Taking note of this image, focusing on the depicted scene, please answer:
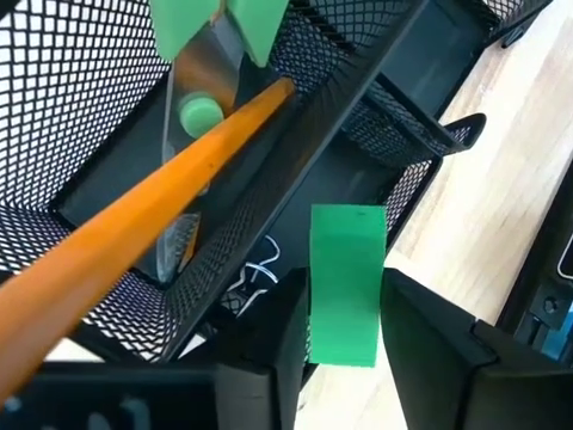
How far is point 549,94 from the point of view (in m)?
0.227

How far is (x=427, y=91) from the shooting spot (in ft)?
0.655

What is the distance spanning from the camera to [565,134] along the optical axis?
0.752 ft

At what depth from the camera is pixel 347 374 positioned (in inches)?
6.94

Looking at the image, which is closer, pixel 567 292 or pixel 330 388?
pixel 330 388

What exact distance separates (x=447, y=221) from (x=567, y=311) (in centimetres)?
8.4

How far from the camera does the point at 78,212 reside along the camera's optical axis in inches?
5.87

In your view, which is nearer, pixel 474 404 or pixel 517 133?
pixel 474 404

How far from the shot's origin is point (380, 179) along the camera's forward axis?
18.8cm

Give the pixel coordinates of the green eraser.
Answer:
[344,283]

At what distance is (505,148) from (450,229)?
61 millimetres

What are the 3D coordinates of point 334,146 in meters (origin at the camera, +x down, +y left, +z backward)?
(-0.032, -0.023, -0.180)

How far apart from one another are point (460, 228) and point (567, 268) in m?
0.058

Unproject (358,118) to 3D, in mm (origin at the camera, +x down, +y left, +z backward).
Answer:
(-40, -30, -162)

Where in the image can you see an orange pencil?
[139, 209]

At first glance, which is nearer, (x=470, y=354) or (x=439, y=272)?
(x=470, y=354)

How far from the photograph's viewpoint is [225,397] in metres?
0.048

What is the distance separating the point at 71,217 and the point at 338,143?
11.6 cm

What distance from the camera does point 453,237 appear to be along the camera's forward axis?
199 mm
